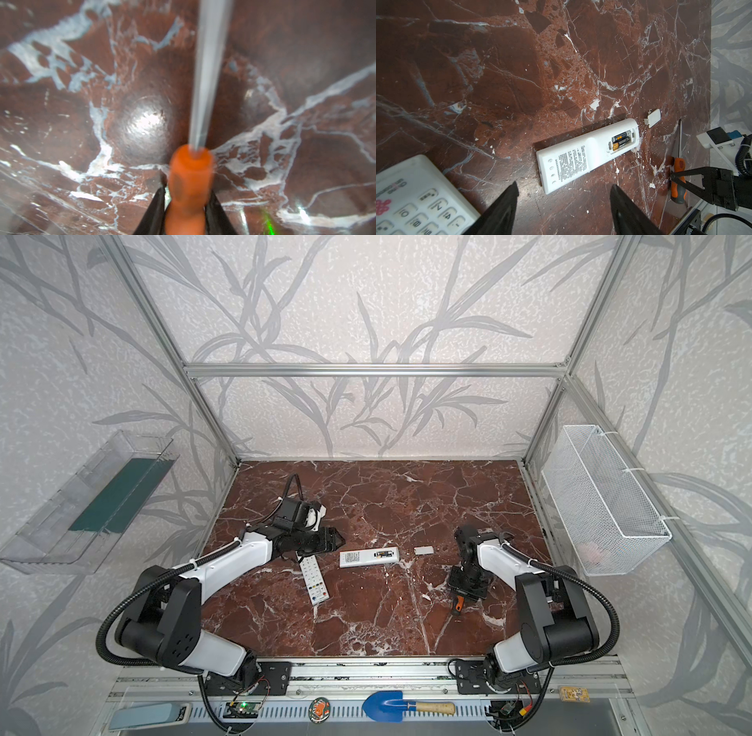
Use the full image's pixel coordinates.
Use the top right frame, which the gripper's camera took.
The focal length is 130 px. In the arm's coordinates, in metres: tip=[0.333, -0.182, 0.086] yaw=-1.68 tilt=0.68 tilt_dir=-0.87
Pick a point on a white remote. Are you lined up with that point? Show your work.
White remote: pixel (579, 159)
Spot straight below the gripper: (531, 162)
Gap right in the image ~ 0.058 m
Gap up in the image ~ 0.000 m
Image right, in the arm's axes = (cos(yaw), sin(yaw)) = (cos(-1.68), sin(-1.68)) = (-0.109, -0.994)
Image up, in the arm's axes = (-sin(yaw), cos(yaw)) = (0.994, -0.109)
Move = gap right * image right + gap up * image up = 0.058 * (-0.109, -0.994) + 0.000 * (0.994, -0.109) = (-0.006, -0.058) m
Target = tip + move = (0.333, -0.182) + (-0.006, -0.058) = (0.327, -0.240) m
Distance to move = sqrt((-0.006)**2 + (-0.058)**2) = 0.058 m
Lined up (within 0.02 m)? 0.058 >= 0.02, so no
